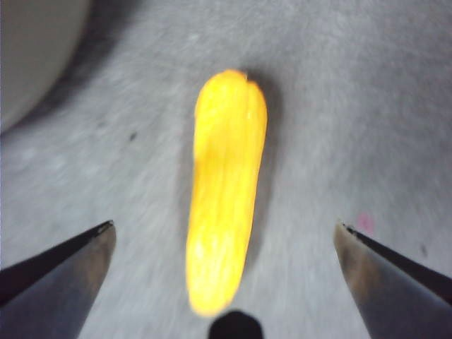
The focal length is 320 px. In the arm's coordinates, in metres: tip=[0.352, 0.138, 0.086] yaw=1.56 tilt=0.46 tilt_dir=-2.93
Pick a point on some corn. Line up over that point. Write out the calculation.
Corn: pixel (223, 187)
Spot straight below the gripper: (238, 221)
Error right in the picture ~ -0.008 m
Error up in the picture ~ 0.018 m
Picture right, in the arm's axes = (cos(yaw), sin(yaw)) = (cos(1.56), sin(1.56)) = (0.011, 1.000)
Picture up, in the arm's axes = (-sin(yaw), cos(yaw)) = (-1.000, 0.011)
Move = error right * picture right + error up * picture up = -0.008 * (0.011, 1.000) + 0.018 * (-1.000, 0.011) = (-0.018, -0.008) m
Goal = tip + move = (0.352, 0.138) + (-0.018, -0.008) = (0.334, 0.130) m
Length of the move = sqrt((-0.018)**2 + (-0.008)**2) = 0.01970 m
Lined up to begin with (within 0.02 m)? 0.01970 < 0.02, so yes
